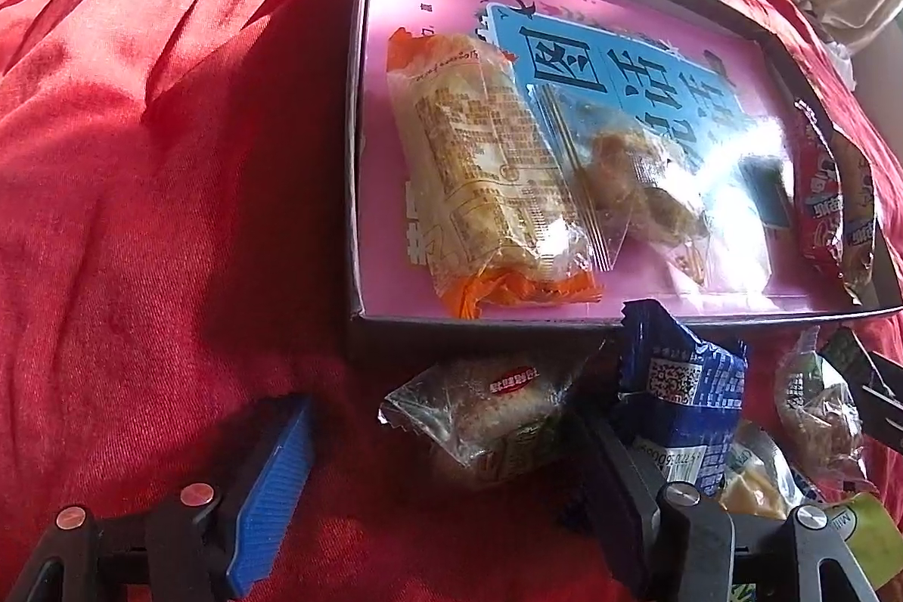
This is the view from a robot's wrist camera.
Q: What is the depth value of the orange-ended cracker pack located at x=482, y=172? Give it in inches. Roughly is fine. Answer in JSON.
A: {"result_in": 5}
Q: From the camera, how far is the shallow grey box located at x=355, y=187? Give it in inches. Roughly is fine. Answer in JSON.
A: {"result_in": 4}
Q: Quick one: depth of the blue packet located at x=682, y=406? Give it in inches. Roughly is fine. Answer in JSON.
A: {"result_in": 4}
